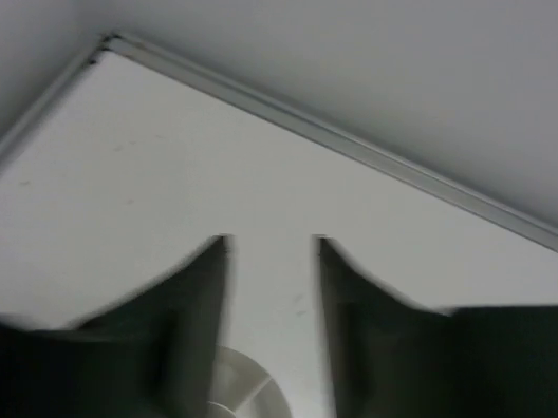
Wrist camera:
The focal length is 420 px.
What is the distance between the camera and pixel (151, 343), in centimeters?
6.5 cm
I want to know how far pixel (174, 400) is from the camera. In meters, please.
0.077 m
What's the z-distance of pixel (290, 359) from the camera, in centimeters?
44.1 cm
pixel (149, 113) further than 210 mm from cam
yes
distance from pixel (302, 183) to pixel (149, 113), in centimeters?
21.5 cm
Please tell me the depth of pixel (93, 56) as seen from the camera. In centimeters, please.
56.8 cm
